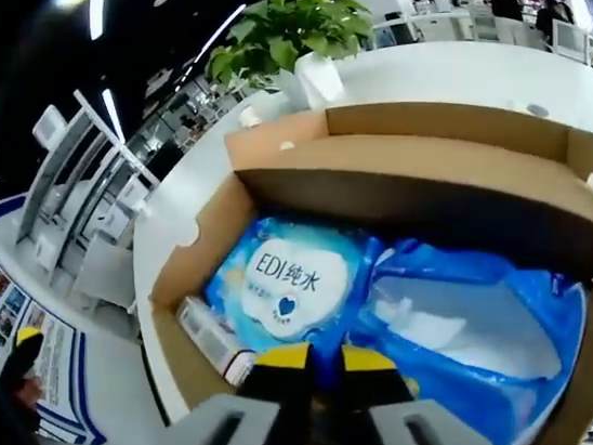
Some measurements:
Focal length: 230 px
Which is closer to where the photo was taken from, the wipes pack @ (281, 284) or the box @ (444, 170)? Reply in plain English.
When the wipes pack @ (281, 284) and the box @ (444, 170) are compared by distance to the camera, the closer is the box.
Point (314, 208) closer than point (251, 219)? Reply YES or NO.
YES.
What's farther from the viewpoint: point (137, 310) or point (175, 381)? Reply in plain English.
Of point (137, 310) and point (175, 381), the one farther from the camera is point (137, 310).
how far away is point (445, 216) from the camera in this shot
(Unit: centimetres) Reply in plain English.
From the lens, point (445, 216) is about 9.0 cm away.
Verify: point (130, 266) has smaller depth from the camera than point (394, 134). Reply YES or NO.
NO.
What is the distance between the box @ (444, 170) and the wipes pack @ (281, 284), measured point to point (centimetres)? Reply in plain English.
A string stretched from the box @ (444, 170) to the wipes pack @ (281, 284) would measure 13.5 cm.
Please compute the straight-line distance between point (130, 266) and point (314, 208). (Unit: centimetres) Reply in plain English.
A straight line from point (130, 266) to point (314, 208) would be 134.3 cm long.
